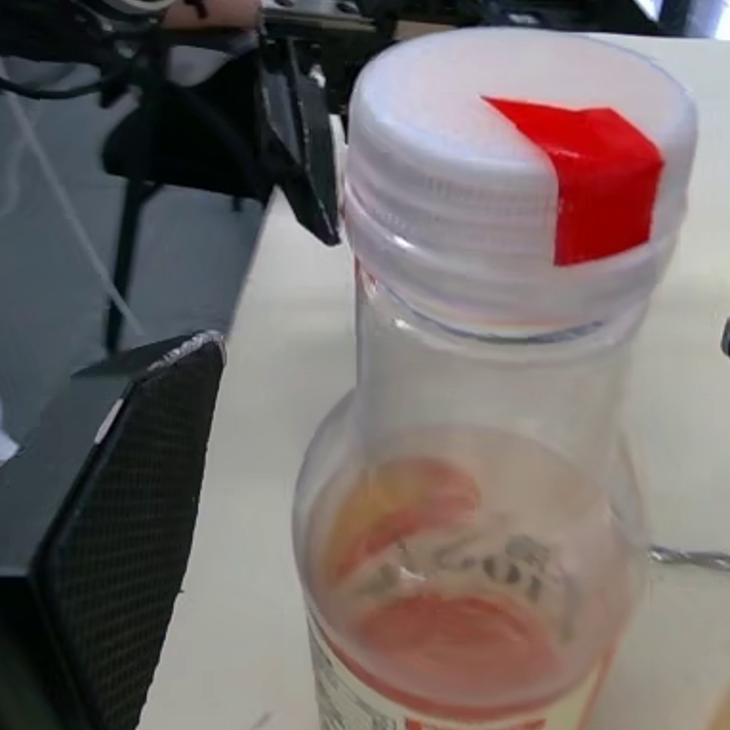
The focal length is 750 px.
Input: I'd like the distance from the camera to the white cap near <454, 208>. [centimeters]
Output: Approximately 7.0 centimeters.
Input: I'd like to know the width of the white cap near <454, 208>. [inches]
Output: roughly 1.4 inches
